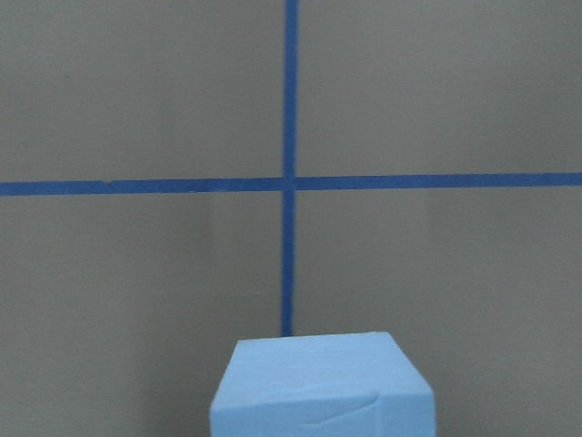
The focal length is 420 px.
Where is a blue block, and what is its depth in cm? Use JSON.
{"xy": [346, 384], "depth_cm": 14.3}
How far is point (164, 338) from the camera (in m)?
0.316
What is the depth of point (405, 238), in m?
0.322
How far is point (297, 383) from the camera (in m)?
0.145
